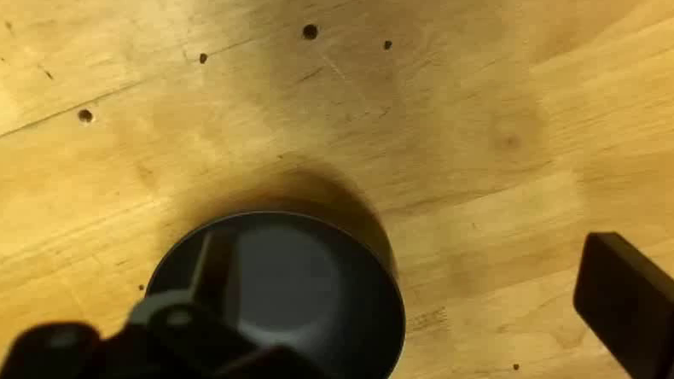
> Estimate depth: the point at (393,324).
roughly 0.414 meters
> For this image, determine the depth of the bowl at pixel (298,273).
roughly 0.452 meters
> Of the point at (647,370) and the point at (593,77), which one is farther from the camera?
the point at (593,77)
> Give an estimate of the distance between the point at (173,26) and the point at (647,370).
roughly 0.342 meters
> Tell me how far into the scene the point at (271,321) sits, measured from the camera.
roughly 0.465 meters
> Is the point at (618,134) more distant from the camera than 0.28 meters?
yes
> need distance the point at (593,77) to the bowl at pixel (298,273)
roughly 0.234 meters
